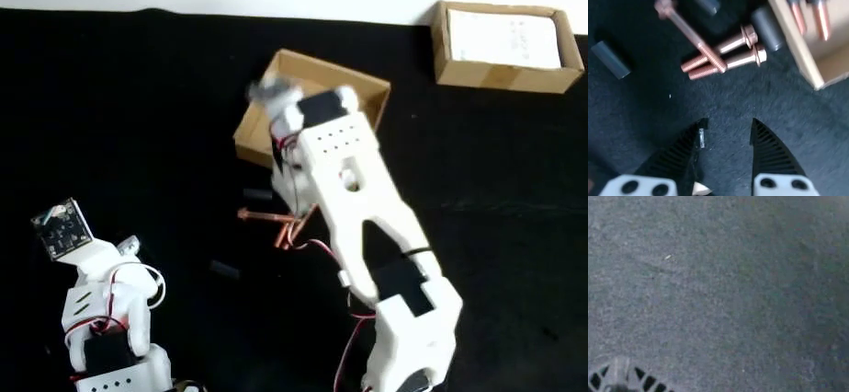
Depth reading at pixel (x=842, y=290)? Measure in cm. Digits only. 23.2
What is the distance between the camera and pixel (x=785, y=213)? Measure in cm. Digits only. 24.1
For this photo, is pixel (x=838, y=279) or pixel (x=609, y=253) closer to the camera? pixel (x=609, y=253)
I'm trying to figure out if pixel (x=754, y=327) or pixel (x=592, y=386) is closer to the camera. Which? pixel (x=592, y=386)
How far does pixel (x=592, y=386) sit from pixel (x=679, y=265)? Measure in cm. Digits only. 9.9
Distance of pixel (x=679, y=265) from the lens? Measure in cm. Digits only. 20.3
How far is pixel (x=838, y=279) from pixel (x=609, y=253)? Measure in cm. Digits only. 11.6
